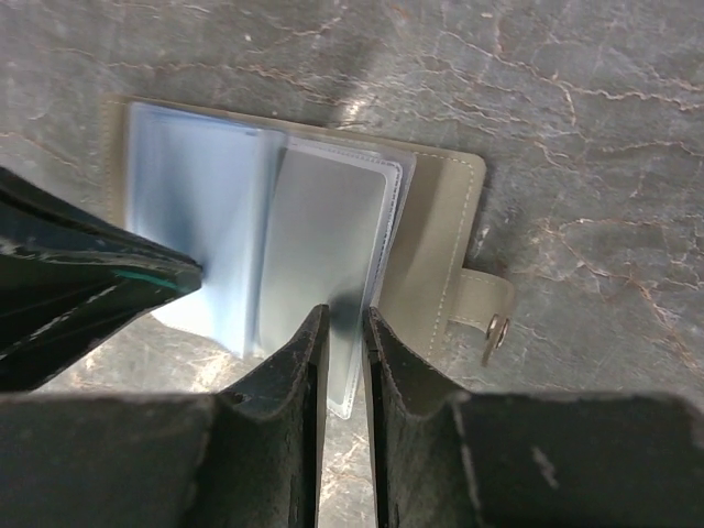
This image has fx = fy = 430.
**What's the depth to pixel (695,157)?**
0.134 m or so.

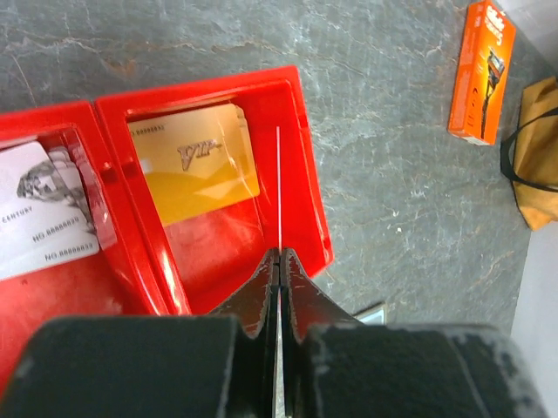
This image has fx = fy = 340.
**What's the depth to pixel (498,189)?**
0.604 m or so.

